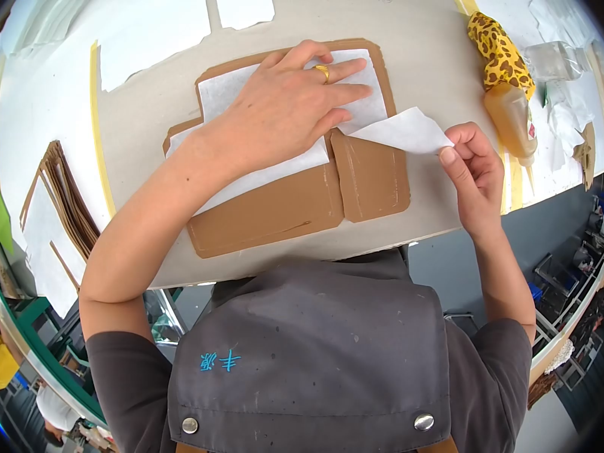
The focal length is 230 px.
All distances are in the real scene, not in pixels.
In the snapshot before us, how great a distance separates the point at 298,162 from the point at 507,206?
1.067ft

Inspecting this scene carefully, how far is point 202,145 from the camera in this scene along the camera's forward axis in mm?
144

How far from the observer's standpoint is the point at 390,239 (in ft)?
0.842

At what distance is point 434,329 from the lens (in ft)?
0.490

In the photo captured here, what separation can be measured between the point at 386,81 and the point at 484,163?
130 millimetres

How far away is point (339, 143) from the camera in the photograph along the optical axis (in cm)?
21.4

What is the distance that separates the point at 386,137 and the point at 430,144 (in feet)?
0.128

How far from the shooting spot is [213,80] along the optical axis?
0.189m

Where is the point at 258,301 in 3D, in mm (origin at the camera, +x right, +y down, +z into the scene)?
(-36, 64, 190)

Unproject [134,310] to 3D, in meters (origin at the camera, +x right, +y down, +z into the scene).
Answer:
(-0.162, 0.083, 0.171)

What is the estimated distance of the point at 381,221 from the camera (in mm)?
247

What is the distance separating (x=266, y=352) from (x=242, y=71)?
255mm

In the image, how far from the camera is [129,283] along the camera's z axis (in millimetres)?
158

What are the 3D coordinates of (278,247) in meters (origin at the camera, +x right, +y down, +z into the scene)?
(-0.026, 0.023, 0.250)

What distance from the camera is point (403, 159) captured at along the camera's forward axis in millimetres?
225

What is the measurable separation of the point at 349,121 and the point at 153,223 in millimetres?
194

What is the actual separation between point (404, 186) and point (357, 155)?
0.064m

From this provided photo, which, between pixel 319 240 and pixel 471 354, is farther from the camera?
pixel 319 240

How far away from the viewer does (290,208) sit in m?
0.234
